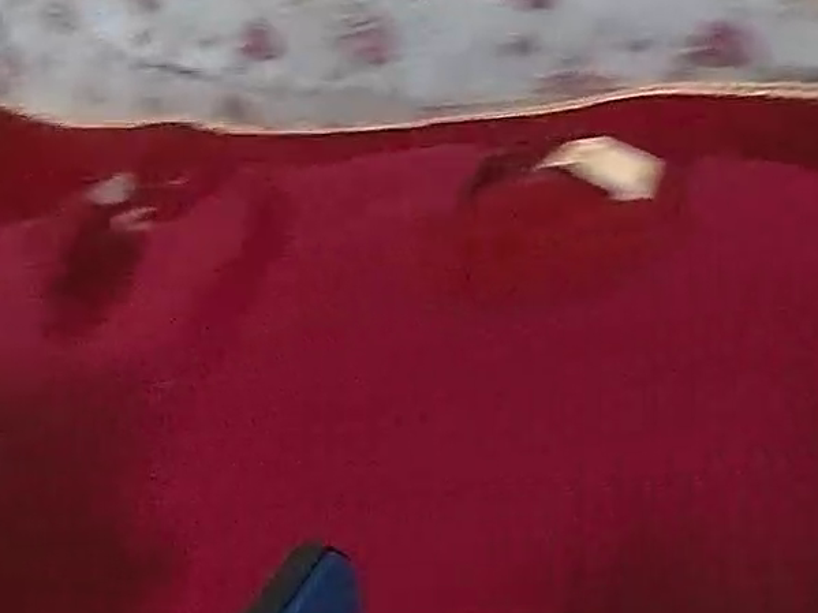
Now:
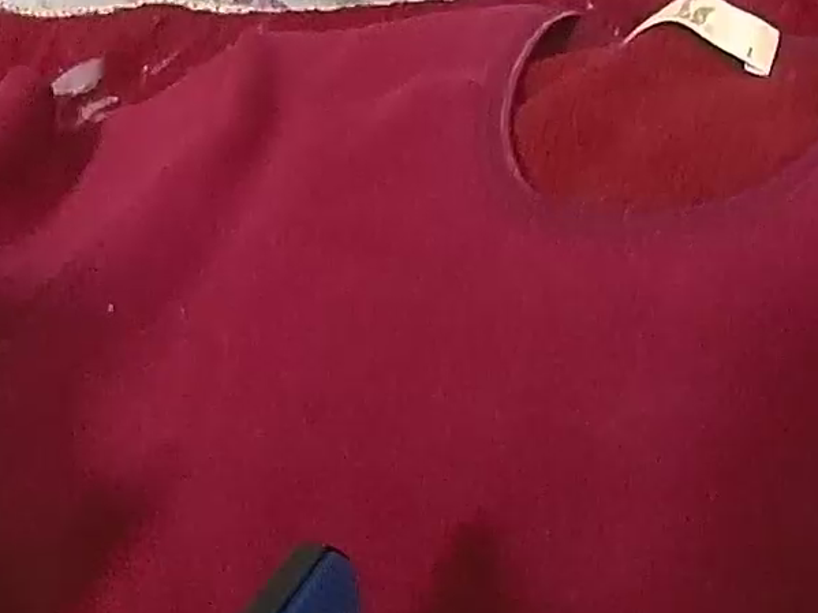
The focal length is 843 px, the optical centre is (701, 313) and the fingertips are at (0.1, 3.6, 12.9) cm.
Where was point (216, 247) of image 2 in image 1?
[236, 338]
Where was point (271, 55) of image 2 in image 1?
[277, 185]
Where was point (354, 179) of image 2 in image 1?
[341, 283]
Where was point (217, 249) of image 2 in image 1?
[237, 339]
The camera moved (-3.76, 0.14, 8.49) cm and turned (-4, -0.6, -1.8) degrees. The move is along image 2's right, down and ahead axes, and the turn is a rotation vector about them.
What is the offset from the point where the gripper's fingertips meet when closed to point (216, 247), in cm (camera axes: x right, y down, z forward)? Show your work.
Same point in image 1: (236, 338)
Lens distortion: too large to triangulate
Depth ~ 19.8 cm
Right of the camera ~ -12.9 cm
Down from the camera ~ -1.8 cm
Offset = (right, down, depth) - fingertips = (-12.9, -1.8, 19.8) - (0.1, 3.6, 12.9) = (-13.0, -5.4, 6.9) cm
Would closing now pinch that exact spot? no
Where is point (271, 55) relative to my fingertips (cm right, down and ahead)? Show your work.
Same point in image 1: (277, 185)
Lens distortion: too large to triangulate
Depth ~ 25.3 cm
Right of the camera ~ -14.8 cm
Down from the camera ~ -8.9 cm
Offset = (right, down, depth) - fingertips = (-14.8, -8.9, 25.3) - (0.1, 3.6, 12.9) = (-14.9, -12.5, 12.4) cm
Would closing now pinch that exact spot? no
